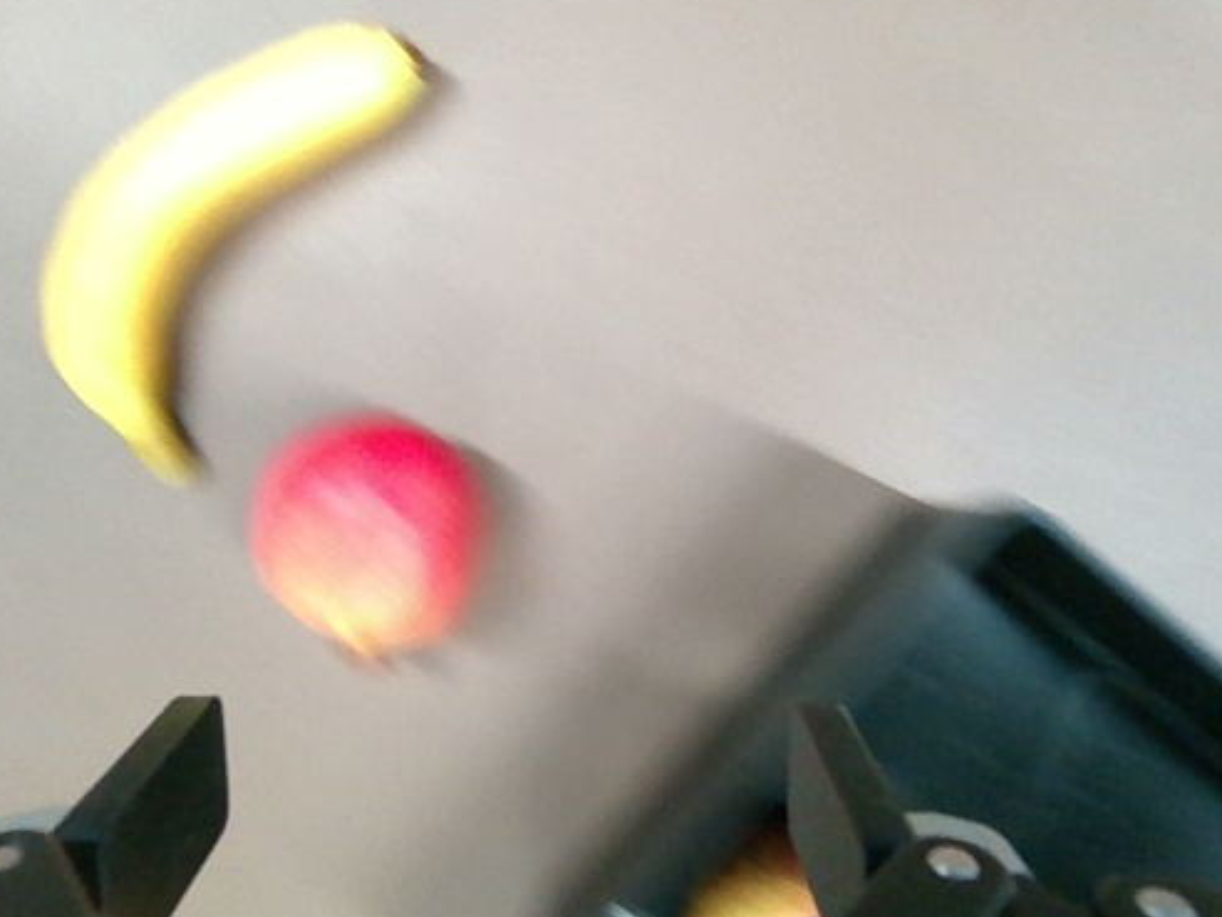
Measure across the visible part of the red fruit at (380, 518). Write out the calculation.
Actual span ≈ 7.6 cm
Edge pixels: (314, 629), (432, 431)
Span in pixels = sqrt((432 - 314)^2 + (629 - 431)^2) = 230 px
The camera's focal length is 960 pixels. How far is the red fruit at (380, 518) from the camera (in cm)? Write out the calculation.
Distance from the camera = focal length * actual span / span in pixels = 960 * 7.6 / 230 = 31.7 cm
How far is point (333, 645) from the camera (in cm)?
37.9
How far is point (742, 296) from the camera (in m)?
0.363
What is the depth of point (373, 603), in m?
0.307
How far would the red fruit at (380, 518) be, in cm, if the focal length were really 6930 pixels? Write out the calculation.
Distance from the camera = focal length * actual span / span in pixels = 6930 * 7.6 / 230 = 229.0 cm
